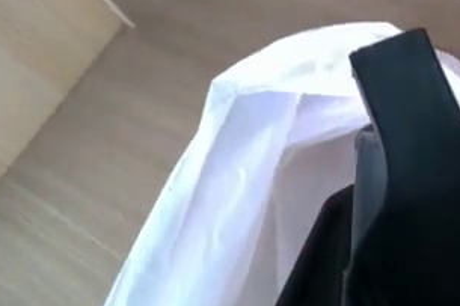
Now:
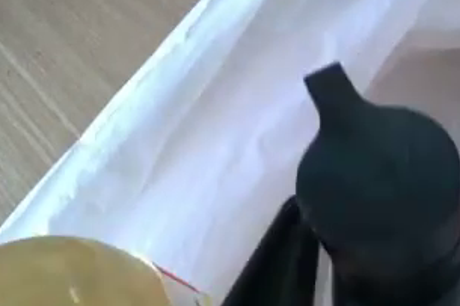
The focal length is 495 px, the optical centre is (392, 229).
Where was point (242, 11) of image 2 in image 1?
[194, 173]
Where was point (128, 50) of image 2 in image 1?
[129, 188]
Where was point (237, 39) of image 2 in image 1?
[195, 186]
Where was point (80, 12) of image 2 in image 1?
[92, 171]
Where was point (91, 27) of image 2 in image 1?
[101, 180]
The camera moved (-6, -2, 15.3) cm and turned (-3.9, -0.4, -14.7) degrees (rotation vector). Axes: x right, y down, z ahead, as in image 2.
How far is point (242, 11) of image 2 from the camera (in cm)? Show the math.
In image 1: (194, 173)
Lens distortion: small
Corrected for the turn = (194, 173) rotated by (3.9, 0.4, 14.7) degrees = (221, 90)
Disparity in y = 90 − 11 = 79 px
Pixels from centre = 90 − 229 = -139 px
Depth = (focal length × move down − pixels from centre × move ahead) / disparity = (495 × (-2) − (-139) × 15.3) / 79 = (-990 − (-2126.7)) / 79 = 1136.7 / 79 = 14.4 cm
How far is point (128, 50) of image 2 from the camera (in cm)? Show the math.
In image 1: (129, 188)
Lens distortion: small
Corrected for the turn = (129, 188) rotated by (3.9, 0.4, 14.7) degrees = (154, 89)
Disparity in y = 89 − 50 = 39 px
Pixels from centre = 89 − 229 = -140 px
Depth = (focal length × move down − pixels from centre × move ahead) / disparity = (495 × (-2) − (-140) × 15.3) / 39 = (-990 − (-2142)) / 39 = 1152 / 39 = 29.5 cm
